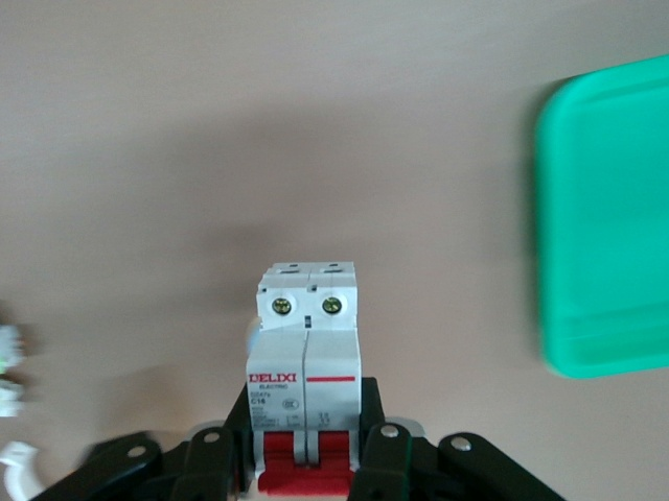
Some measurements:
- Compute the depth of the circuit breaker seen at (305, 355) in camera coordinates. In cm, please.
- 13 centimeters
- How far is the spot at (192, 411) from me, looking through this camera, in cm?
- 42 centimeters
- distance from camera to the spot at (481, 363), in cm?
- 40 centimeters
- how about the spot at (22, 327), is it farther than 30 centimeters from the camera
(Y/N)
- Y
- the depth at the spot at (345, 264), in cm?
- 19 centimeters
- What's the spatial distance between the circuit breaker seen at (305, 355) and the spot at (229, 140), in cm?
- 23 centimeters
